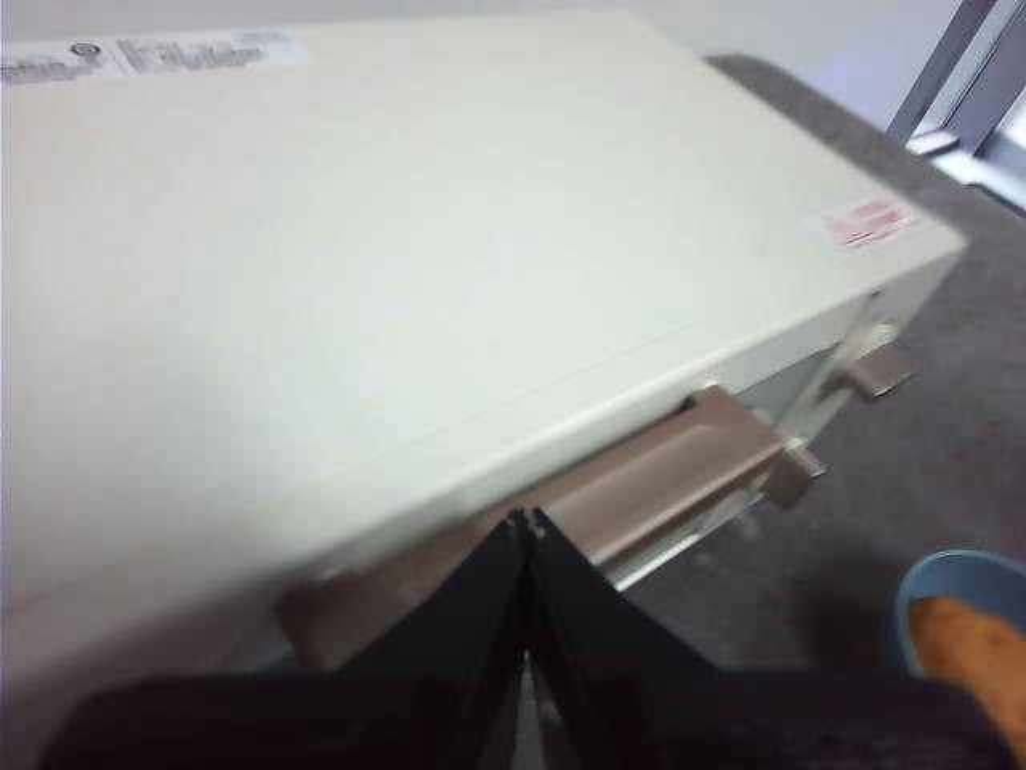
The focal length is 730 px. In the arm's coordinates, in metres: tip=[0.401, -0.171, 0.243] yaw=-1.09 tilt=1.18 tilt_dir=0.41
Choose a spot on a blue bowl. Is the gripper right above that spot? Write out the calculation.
Blue bowl: pixel (988, 581)
Going straight down, the gripper lands at: (507, 629)
Error right in the picture ≈ 0.280 m
Error up in the picture ≈ 0.141 m
Picture right, in the arm's axes = (cos(yaw), sin(yaw)) = (cos(-1.09), sin(-1.09)) = (0.462, -0.887)
Picture up, in the arm's axes = (-sin(yaw), cos(yaw)) = (0.887, 0.462)
Move = error right × picture right + error up × picture up = 0.280 × (0.462, -0.887) + 0.141 × (0.887, 0.462) = (0.254, -0.183) m
Goal = tip + move = (0.401, -0.171) + (0.254, -0.183) = (0.655, -0.354) m
Distance to move = √(0.254² + (-0.183)²) = 0.313 m
Lined up (within 0.02 m)? 0.313 ≥ 0.02, so no
